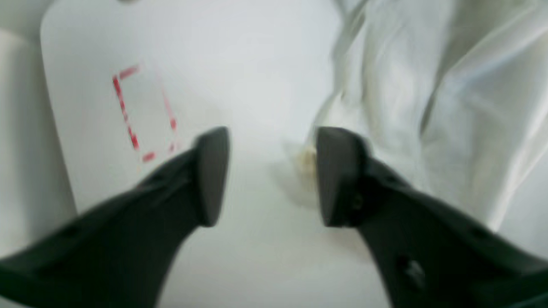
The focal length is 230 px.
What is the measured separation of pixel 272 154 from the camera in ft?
0.996

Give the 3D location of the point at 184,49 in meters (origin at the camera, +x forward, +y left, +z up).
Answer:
(0.353, 0.134, 0.156)

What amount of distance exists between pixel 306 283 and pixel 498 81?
11.91 inches

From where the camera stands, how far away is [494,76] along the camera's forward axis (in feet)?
0.744

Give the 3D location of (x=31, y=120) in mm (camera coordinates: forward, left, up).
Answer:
(544, 561, 77)

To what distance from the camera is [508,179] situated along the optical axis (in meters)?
0.228

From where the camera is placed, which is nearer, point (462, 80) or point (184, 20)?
point (462, 80)

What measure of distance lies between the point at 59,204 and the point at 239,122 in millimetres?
535

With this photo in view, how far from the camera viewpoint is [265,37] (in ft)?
1.037

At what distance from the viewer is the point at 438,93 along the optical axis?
0.799 ft

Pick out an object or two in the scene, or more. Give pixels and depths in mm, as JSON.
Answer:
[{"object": "fabric", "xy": [428, 85], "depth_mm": 247}]

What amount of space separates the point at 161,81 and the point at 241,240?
0.869 ft

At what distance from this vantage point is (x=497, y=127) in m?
0.228

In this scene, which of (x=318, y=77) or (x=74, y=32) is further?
(x=74, y=32)

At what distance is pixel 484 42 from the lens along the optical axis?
0.228 m

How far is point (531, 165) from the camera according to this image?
0.224 m

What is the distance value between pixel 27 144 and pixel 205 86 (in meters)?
0.499

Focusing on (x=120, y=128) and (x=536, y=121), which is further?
(x=120, y=128)
